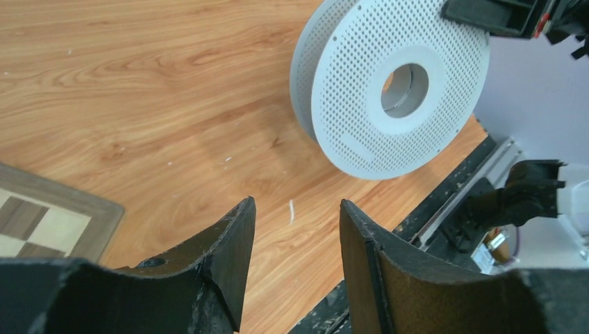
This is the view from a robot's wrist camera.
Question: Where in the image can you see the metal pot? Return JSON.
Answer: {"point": null}

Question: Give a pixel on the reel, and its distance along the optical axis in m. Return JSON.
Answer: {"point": [396, 91], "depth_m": 0.33}

